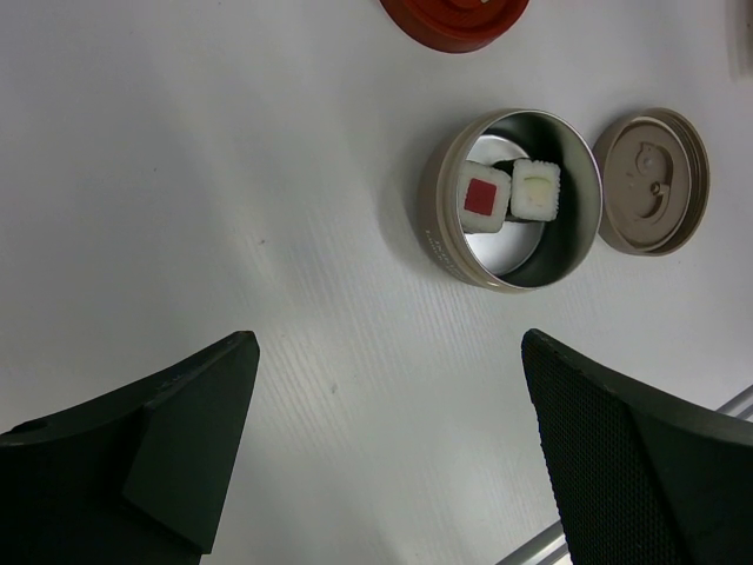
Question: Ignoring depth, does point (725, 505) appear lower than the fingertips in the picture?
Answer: yes

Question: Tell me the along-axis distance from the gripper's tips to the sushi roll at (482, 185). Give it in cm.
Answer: 15.4 cm

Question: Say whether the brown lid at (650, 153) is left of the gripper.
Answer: no

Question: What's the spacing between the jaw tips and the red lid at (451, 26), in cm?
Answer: 23.6 cm

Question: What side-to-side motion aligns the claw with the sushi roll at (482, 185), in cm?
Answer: right: 6.1 cm

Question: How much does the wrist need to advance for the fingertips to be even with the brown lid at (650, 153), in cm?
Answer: 24.1 cm

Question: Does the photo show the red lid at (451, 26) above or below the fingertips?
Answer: above

